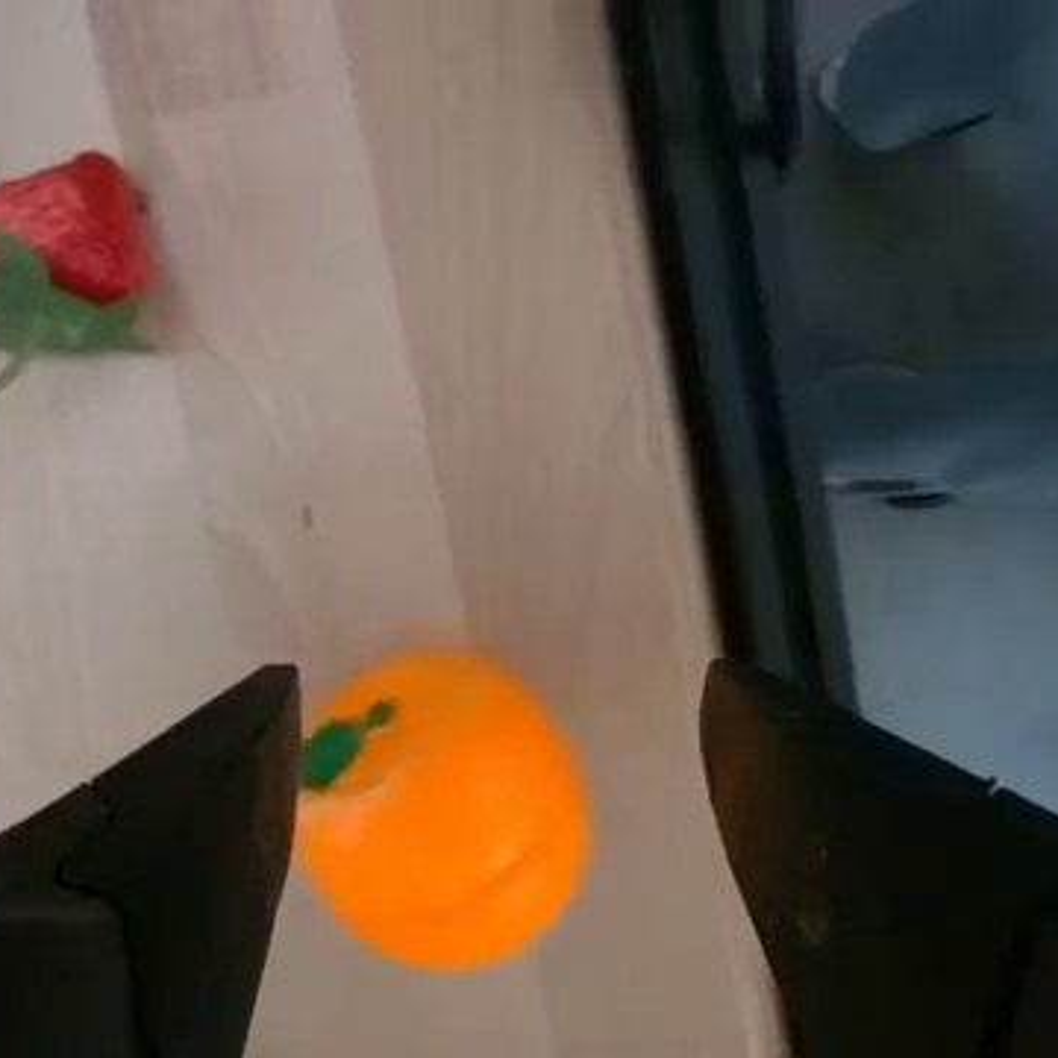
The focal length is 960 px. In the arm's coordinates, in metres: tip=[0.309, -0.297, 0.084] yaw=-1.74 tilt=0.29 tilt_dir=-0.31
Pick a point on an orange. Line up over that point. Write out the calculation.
Orange: pixel (442, 809)
Going straight down, the gripper lands at: (427, 608)
Offset right in the picture ≈ 0.000 m
Offset up in the picture ≈ -0.027 m
Picture right, in the arm's axes = (cos(yaw), sin(yaw)) = (cos(-1.74), sin(-1.74)) = (-0.168, -0.986)
Picture up, in the arm's axes = (-sin(yaw), cos(yaw)) = (0.986, -0.168)
Move = offset right × picture right + offset up × picture up = 0.000 × (-0.168, -0.986) + (-0.027) × (0.986, -0.168) = (-0.027, 0.005) m
New position = tip + move = (0.309, -0.297) + (-0.027, 0.005) = (0.282, -0.292) m
Length of the move = √((-0.027)² + 0.005²) = 0.027 m
Lined up already (within 0.02 m)? 0.027 ≥ 0.02, so no
